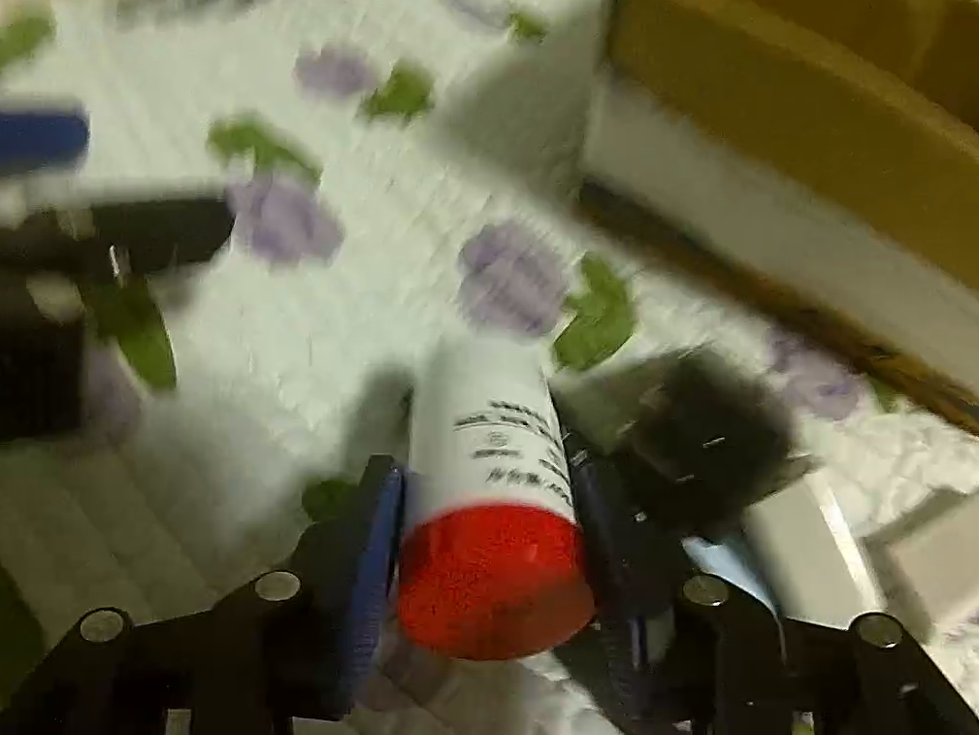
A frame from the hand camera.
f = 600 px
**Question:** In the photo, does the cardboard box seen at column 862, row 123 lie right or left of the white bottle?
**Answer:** Right

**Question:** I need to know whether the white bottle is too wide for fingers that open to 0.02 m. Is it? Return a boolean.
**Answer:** True

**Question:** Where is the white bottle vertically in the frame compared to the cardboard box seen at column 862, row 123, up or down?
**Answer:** Down

